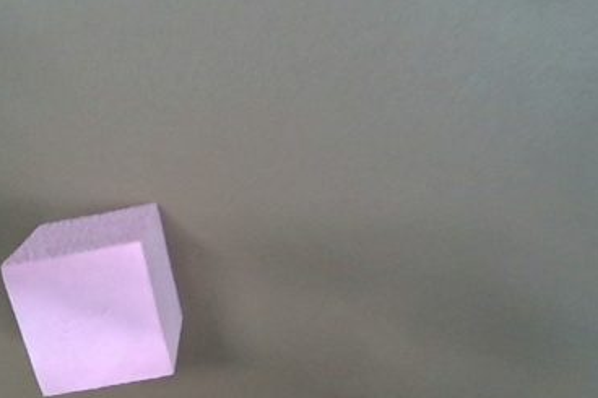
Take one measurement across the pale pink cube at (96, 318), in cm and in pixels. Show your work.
Actual size ≈ 8.0 cm
Endpoints: (76, 218), (110, 386)
Apparent size = √((110 − 76)² + (386 − 218)²) = 171 px
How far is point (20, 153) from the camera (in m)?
0.296
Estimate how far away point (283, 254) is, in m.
0.317
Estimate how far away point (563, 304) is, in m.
0.330
